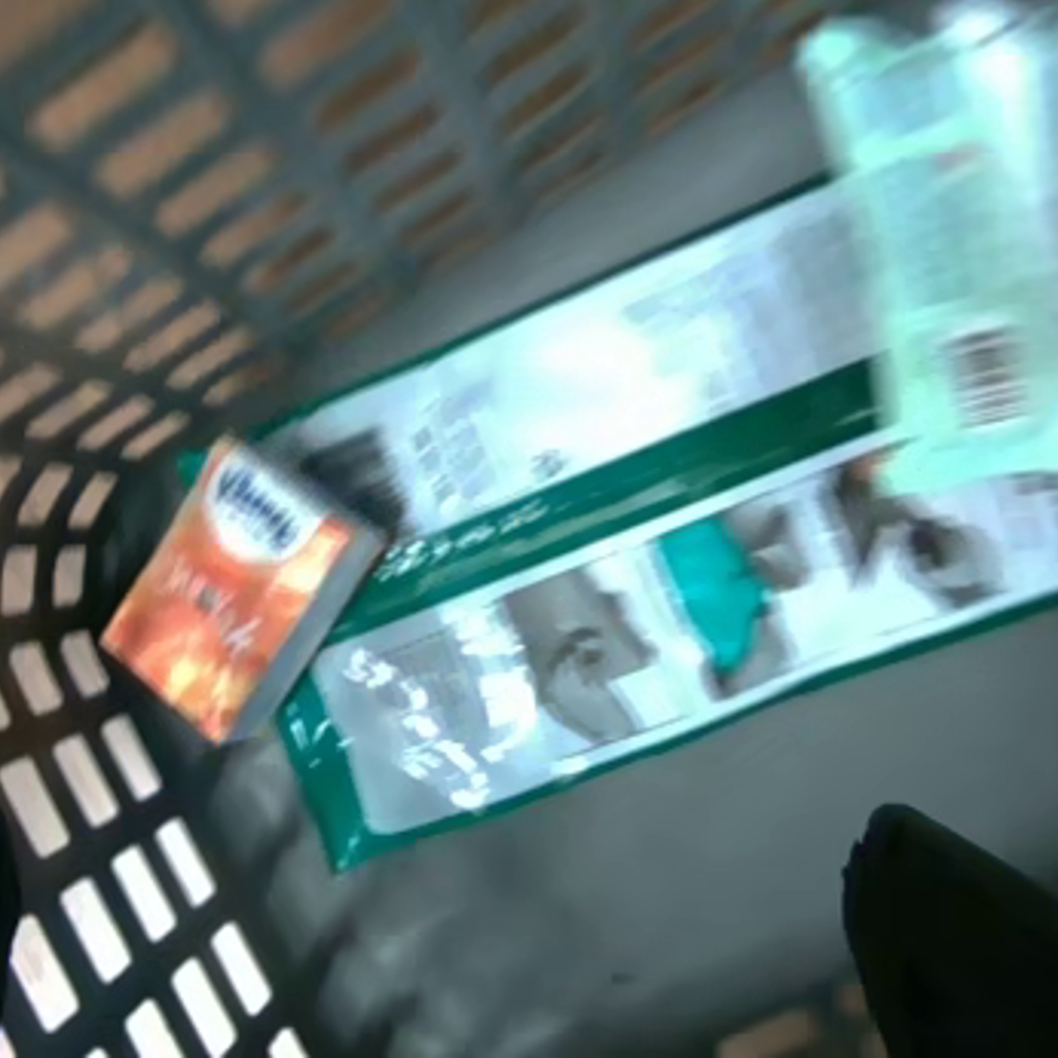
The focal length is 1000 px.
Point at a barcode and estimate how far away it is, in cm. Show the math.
Pixel: (983, 359)
Edges: (976, 335), (995, 422)
Size in the image = sqrt((995 - 976)^2 + (422 - 335)^2) = 89 px
Real size: about 2.2 cm
Distance = focal length * real size / size in the image = 1000 * 2.2 / 89 = 24.7 cm
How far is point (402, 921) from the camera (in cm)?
30.7
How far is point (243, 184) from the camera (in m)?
0.205
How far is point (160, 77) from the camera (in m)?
0.164
